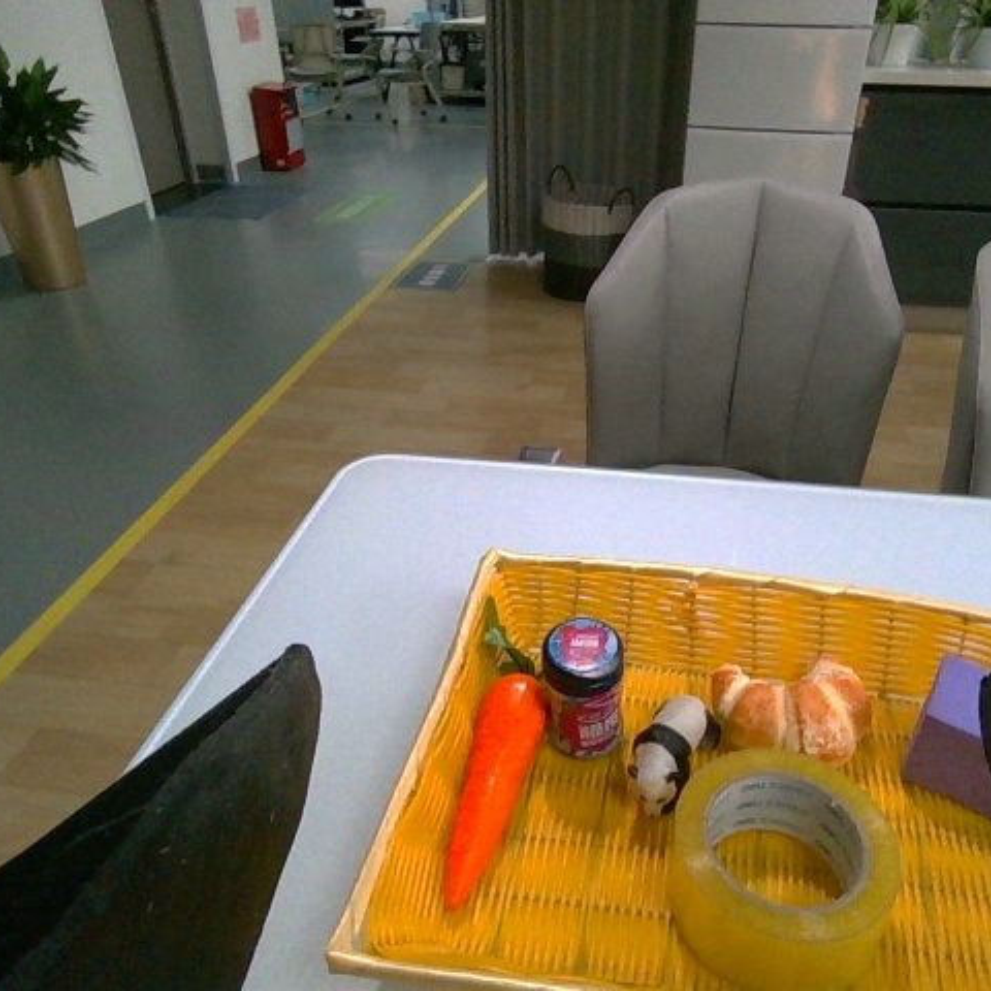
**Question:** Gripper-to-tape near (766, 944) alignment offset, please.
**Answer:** 81 mm to the right and 283 mm down, then it's aligned.

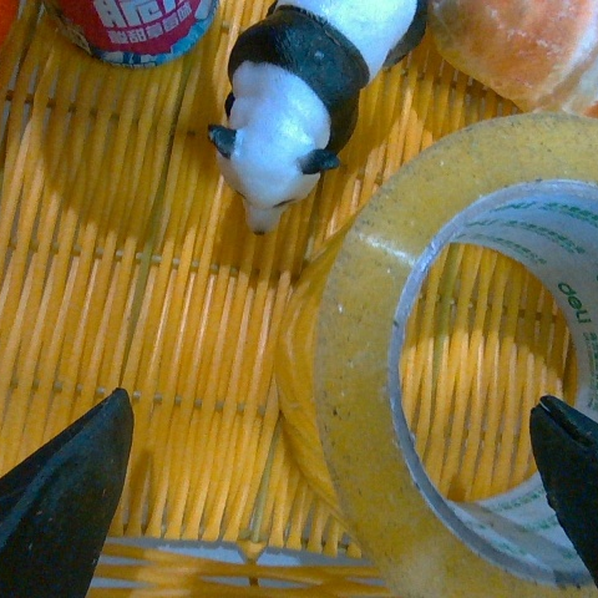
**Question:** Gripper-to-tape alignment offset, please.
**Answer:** 53 mm to the right and 37 mm up, then it's aligned.

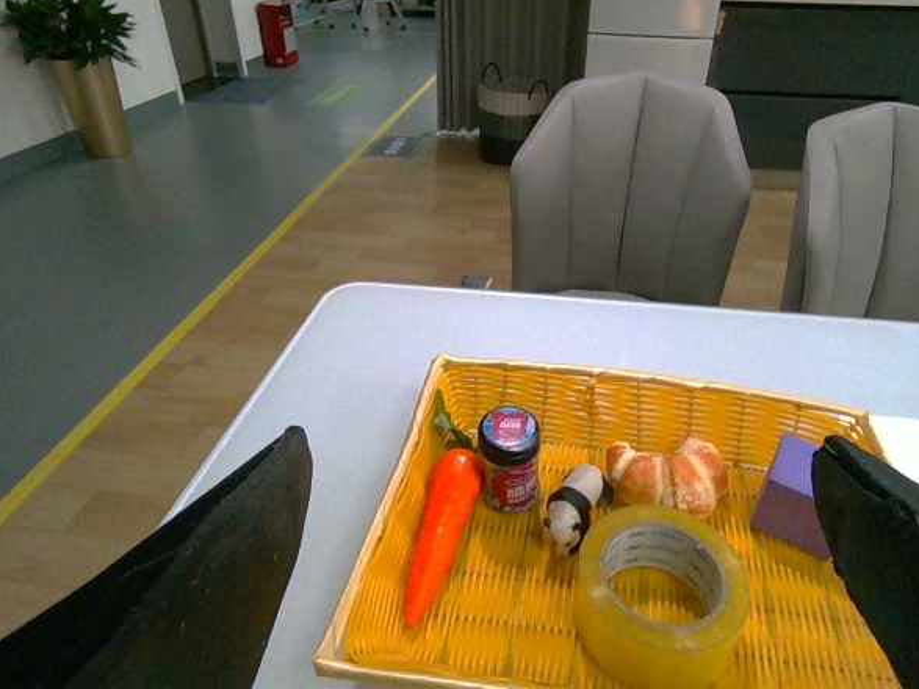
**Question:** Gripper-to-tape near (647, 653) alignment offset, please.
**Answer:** 80 mm to the right and 284 mm down, then it's aligned.

